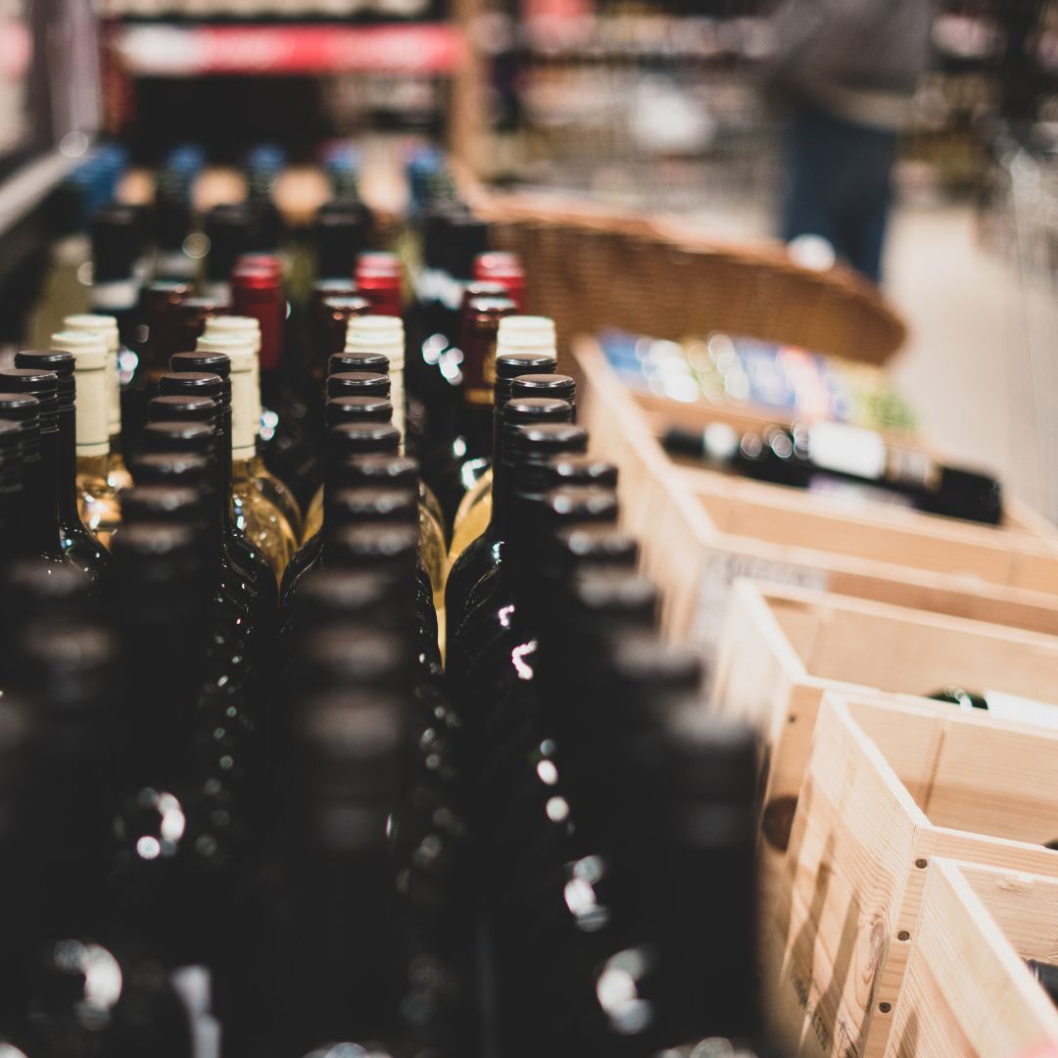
How far does the bottle cap near 89,388 lie from the point of view of this shot?
A) 173.8 centimeters B) 88.1 centimeters
B)
Range to the red foil capsule near 262,308?
A) 633.3 centimeters B) 99.8 centimeters C) 342.1 centimeters D) 184.7 centimeters
B)
Which has the lower depth value, pixel 191,408 or pixel 36,682?
A) pixel 36,682 B) pixel 191,408
A)
